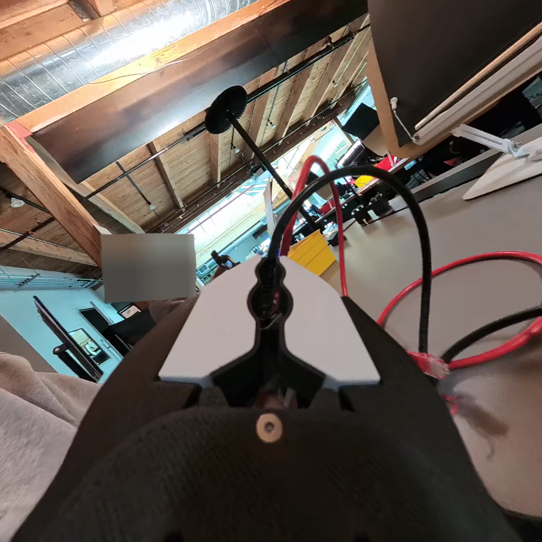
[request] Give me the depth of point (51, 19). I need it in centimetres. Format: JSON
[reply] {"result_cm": 182.3}
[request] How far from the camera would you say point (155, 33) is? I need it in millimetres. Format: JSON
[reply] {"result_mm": 1715}
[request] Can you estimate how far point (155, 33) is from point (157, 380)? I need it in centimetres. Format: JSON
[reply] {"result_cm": 260.0}
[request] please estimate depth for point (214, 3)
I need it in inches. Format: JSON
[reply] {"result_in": 71.2}
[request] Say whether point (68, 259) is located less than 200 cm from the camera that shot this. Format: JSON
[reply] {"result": false}
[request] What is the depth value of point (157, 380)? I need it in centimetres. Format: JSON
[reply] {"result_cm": 6.4}
